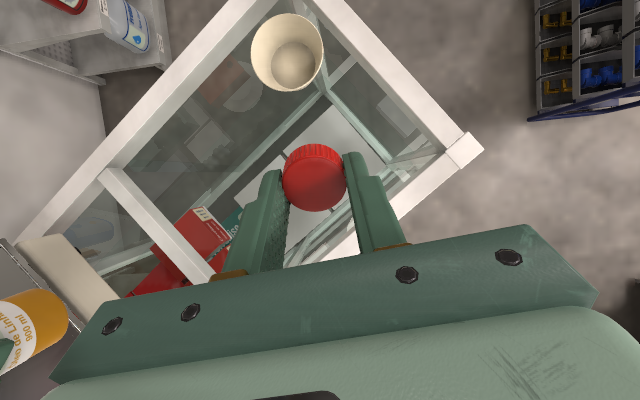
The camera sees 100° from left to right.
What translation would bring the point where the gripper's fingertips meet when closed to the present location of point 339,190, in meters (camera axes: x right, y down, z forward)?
(0.013, 0.008, -0.011)

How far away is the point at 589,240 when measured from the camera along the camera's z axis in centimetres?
127.9

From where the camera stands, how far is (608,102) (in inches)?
45.05

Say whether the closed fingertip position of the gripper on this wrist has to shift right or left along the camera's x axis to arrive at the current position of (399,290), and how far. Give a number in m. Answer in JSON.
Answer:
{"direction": "right", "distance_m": 0.019}

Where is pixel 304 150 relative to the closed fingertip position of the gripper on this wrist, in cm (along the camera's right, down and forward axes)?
(-0.5, -1.2, -1.4)

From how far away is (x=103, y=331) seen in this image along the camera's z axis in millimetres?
65

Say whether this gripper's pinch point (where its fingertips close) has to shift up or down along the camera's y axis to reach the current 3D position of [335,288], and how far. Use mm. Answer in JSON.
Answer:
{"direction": "down", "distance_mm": 32}

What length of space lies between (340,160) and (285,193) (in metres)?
0.034

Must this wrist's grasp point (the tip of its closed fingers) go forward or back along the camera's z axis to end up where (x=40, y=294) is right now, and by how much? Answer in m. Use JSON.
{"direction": "forward", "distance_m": 0.128}

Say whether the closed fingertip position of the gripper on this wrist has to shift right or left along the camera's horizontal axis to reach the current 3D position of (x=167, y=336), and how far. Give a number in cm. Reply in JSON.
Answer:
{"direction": "left", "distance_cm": 3.1}

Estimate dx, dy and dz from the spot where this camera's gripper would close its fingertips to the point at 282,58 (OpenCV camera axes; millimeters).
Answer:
(-59, -221, 298)

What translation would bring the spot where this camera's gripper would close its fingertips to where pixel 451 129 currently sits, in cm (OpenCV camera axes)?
(21.4, -10.0, 28.6)

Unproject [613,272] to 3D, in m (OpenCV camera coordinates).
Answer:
(1.383, 0.342, 1.282)

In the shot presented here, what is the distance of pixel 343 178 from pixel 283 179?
0.030 meters

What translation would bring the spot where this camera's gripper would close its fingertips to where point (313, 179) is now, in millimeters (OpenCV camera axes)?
(-1, 3, -15)

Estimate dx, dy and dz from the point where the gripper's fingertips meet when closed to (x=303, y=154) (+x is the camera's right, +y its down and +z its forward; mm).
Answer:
(-5, -9, -18)

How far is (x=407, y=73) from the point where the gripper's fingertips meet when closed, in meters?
0.371

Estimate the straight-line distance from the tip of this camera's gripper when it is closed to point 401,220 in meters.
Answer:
1.282

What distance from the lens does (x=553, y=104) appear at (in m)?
1.164

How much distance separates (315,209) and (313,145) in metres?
0.034
